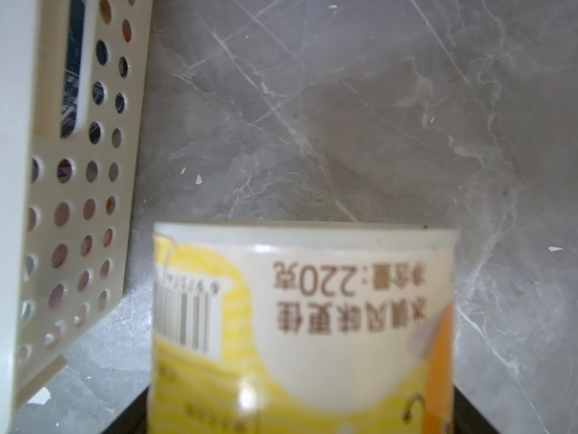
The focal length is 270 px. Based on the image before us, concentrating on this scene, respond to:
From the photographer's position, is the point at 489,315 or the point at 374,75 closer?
the point at 374,75

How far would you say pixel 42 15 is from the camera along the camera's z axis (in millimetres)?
70

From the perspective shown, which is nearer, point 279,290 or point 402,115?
point 279,290

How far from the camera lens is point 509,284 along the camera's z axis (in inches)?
6.64

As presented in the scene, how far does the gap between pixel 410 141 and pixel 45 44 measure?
15.9 cm

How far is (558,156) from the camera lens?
0.159 m

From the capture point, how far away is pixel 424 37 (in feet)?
0.483

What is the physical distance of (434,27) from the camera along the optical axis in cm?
14.7

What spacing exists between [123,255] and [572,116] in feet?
0.889

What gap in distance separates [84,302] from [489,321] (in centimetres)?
22.6

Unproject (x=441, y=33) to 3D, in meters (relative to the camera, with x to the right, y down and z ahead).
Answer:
(0.085, -0.096, 0.147)

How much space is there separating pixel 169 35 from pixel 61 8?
79 millimetres

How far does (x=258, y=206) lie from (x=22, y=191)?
99 mm

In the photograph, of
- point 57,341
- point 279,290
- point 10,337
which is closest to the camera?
point 279,290

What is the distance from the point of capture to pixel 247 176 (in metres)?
0.155

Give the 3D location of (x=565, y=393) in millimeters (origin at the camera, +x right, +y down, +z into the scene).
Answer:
(188, 111, 179)

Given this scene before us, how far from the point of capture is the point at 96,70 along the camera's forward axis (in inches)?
4.12

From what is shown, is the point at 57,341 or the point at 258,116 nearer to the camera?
the point at 57,341

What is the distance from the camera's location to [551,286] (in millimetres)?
169

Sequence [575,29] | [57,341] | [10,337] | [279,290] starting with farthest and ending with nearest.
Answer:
[575,29], [57,341], [10,337], [279,290]

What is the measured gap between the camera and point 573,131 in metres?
0.157

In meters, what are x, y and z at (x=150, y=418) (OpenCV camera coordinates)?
(-0.032, 0.043, 0.064)

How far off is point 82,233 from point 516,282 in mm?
238
